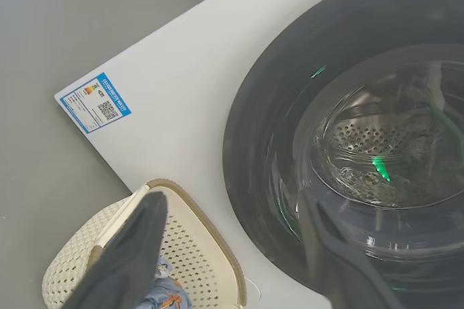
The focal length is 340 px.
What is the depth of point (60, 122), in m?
0.51
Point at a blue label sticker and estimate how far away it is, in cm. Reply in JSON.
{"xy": [95, 106], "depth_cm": 47.4}
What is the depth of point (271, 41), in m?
0.37
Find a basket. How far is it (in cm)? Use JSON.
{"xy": [194, 248], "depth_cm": 56.8}
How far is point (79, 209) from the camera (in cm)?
50.0
